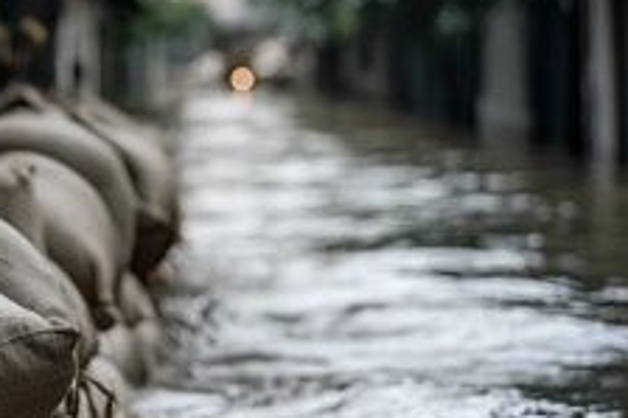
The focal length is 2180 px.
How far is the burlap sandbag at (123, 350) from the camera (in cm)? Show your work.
Edge pixels: (142, 322), (142, 386)
Actual size ≈ 21.3 cm
Size in the image = 386 - 322 = 64 px
Depth = focal length · actual size / size in the image = 2180 · 21.3 / 64 = 725.5 cm
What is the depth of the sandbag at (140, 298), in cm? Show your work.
Edge pixels: (127, 272), (136, 323)
Actual size ≈ 19.1 cm
Size in the image = √((136 - 127)² + (323 - 272)²) = 52 px
Depth = focal length · actual size / size in the image = 2180 · 19.1 / 52 = 800.7 cm
